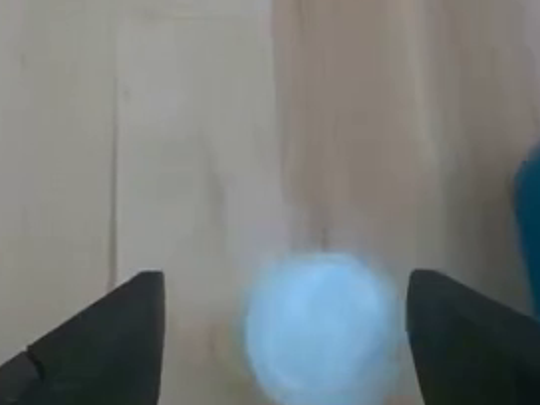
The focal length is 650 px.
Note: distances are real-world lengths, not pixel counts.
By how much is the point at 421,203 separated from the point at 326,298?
85 millimetres

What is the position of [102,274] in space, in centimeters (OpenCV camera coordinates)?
(-4.2, 1.8, 16.0)

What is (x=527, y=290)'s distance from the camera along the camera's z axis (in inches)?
7.07

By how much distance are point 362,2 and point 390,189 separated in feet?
0.19

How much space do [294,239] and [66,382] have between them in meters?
0.11

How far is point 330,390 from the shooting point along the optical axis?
0.10 meters

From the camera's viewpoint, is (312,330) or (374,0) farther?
(374,0)

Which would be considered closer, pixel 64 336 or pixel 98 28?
pixel 64 336

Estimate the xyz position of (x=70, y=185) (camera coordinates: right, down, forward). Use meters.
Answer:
(-0.051, -0.004, 0.163)

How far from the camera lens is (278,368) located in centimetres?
10.0

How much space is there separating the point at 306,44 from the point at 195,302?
0.261 feet

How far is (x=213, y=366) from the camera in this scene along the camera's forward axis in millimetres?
159

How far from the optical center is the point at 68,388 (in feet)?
0.21

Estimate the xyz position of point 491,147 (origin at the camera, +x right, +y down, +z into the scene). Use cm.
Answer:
(6.3, -1.6, 18.8)

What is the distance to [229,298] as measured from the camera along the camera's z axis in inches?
6.46

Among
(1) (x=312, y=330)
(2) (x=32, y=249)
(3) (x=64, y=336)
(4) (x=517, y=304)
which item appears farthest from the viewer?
(4) (x=517, y=304)

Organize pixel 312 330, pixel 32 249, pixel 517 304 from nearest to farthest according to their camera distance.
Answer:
pixel 312 330 → pixel 32 249 → pixel 517 304

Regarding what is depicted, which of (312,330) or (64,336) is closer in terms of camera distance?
(64,336)

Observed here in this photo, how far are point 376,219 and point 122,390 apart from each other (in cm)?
11.0

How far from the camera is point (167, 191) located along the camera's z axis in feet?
0.55

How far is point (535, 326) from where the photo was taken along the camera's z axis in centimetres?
8.6

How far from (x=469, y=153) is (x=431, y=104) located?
0.02 m

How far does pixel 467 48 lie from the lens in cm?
19.5
